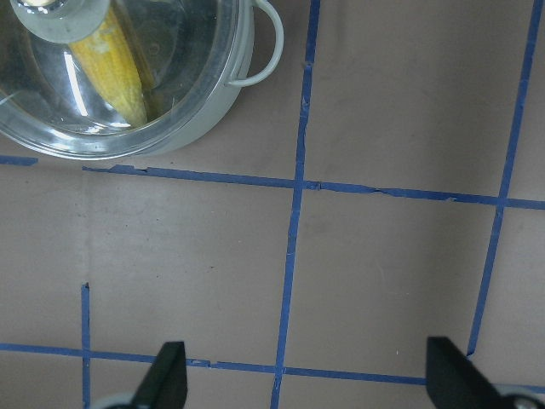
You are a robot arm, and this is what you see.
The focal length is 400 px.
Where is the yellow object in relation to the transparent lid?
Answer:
The yellow object is under the transparent lid, inside the pot.
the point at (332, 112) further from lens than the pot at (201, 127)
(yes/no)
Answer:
Yes.
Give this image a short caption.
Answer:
Lidded pot on a taped surface
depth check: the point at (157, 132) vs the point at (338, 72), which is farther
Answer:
The point at (338, 72).
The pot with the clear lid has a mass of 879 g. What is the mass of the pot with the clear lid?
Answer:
The pot with the clear lid has a mass of 879 g.
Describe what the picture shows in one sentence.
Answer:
A pot with a clear lid and a yellow item inside sits at the top left of a grey-brown surface marked with a grid of blue lines, with dark gripper fingers at the bottom edge.
